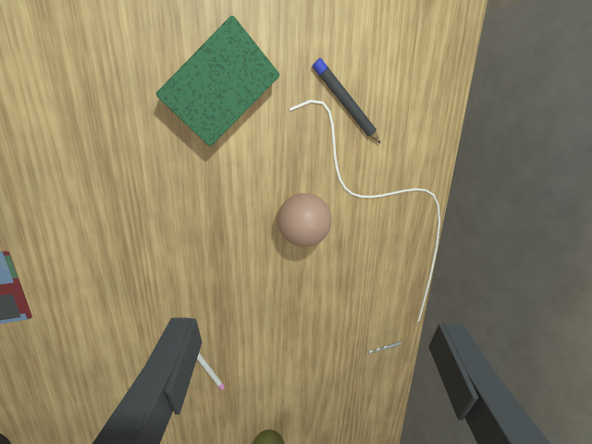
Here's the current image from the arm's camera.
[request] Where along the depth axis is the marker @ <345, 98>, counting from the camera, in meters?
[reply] 0.352 m
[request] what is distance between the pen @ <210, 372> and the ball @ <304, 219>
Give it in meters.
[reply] 0.276 m
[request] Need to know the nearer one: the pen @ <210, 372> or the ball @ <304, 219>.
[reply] the ball
